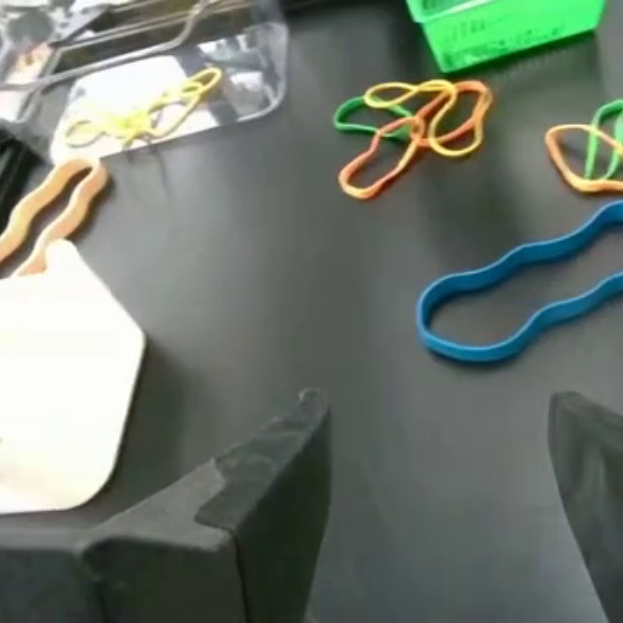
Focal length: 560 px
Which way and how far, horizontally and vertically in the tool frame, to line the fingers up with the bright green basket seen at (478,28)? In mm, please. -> right by 52 and up by 115
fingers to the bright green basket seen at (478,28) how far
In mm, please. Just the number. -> 387
